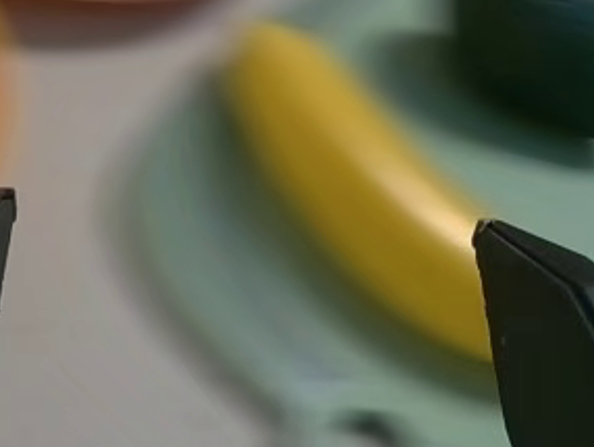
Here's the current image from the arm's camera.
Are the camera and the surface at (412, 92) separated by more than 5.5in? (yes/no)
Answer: Yes.
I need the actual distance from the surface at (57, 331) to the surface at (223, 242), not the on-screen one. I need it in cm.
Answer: That's roughly 5.7cm.
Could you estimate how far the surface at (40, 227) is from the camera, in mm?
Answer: Its depth is about 223mm.
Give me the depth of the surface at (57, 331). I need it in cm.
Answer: That's 20.4cm.
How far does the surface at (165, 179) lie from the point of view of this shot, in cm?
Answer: The depth is 24.8cm.
